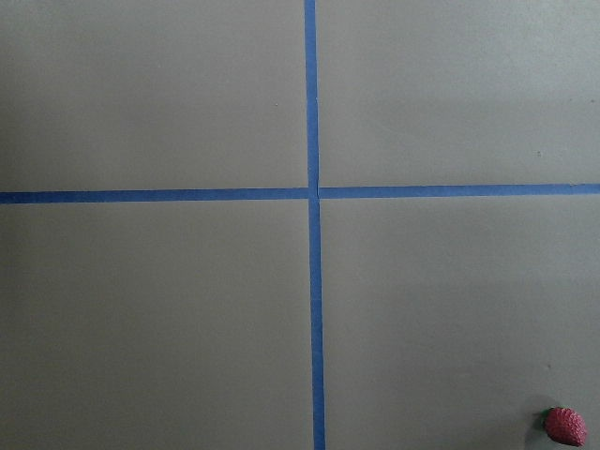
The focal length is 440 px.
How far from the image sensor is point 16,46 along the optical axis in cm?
37.3

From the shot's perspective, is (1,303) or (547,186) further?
(547,186)

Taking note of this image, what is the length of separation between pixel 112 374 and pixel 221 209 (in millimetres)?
168

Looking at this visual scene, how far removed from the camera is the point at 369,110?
15.17 inches

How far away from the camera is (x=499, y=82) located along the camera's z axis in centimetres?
39.1

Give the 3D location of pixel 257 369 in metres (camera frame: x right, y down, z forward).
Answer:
(-0.037, 0.122, 0.375)

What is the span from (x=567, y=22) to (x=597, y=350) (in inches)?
11.73

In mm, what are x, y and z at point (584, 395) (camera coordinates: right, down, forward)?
(254, 150, 387)

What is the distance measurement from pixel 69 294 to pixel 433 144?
0.340 m

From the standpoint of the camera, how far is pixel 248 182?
0.379m

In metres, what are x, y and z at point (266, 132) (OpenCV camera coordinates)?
(-0.029, -0.083, 0.381)

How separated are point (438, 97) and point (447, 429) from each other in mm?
294

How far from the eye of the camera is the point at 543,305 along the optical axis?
388 mm

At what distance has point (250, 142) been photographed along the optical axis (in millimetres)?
380

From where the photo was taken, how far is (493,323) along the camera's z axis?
15.17 inches

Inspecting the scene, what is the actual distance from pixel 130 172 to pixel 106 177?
0.069ft

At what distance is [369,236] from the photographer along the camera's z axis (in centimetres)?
38.2

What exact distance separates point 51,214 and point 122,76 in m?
0.133

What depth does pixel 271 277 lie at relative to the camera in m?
0.377
